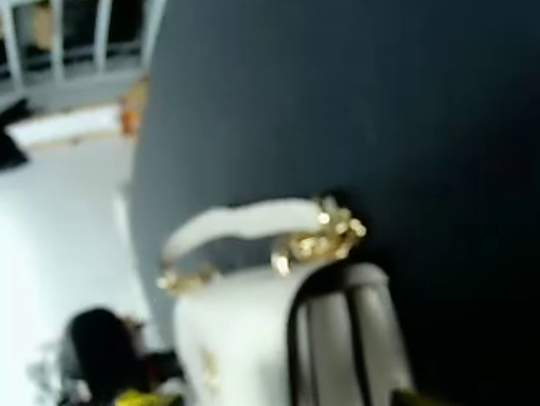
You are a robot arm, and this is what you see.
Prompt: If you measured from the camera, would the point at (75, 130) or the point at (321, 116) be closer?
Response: The point at (321, 116) is closer to the camera.

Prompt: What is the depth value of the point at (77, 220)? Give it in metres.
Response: The camera is 2.56 m from the point at (77, 220).

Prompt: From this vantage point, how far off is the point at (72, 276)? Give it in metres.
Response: The point at (72, 276) sits about 2.38 m away.

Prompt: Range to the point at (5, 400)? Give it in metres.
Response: It's 1.76 m away.

